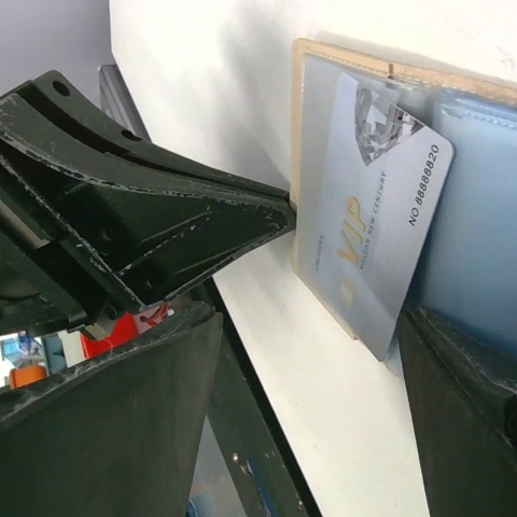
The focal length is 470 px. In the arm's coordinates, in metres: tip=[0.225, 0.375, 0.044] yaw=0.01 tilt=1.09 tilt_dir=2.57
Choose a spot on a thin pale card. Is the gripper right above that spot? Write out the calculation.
Thin pale card: pixel (388, 153)
Going straight down, the gripper lands at: (375, 294)
Gap right in the image ≈ 0.003 m
Gap up in the image ≈ 0.049 m
Image right, in the arm's axes = (cos(yaw), sin(yaw)) = (cos(0.01), sin(0.01)) = (1.000, 0.010)
Image up, in the arm's axes = (-sin(yaw), cos(yaw)) = (-0.010, 1.000)
Move = gap right · image right + gap up · image up = 0.003 · (1.000, 0.010) + 0.049 · (-0.010, 1.000) = (0.003, 0.049) m
Goal = tip + move = (0.225, 0.375) + (0.003, 0.049) = (0.228, 0.424) m
Length of the move = √(0.003² + 0.049²) = 0.049 m
Lined up (within 0.02 m)? 0.049 ≥ 0.02, so no
